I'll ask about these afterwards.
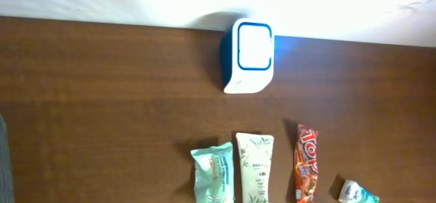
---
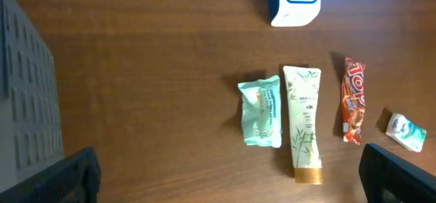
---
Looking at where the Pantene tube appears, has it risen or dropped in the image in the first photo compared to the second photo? dropped
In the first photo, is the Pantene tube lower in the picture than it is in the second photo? yes
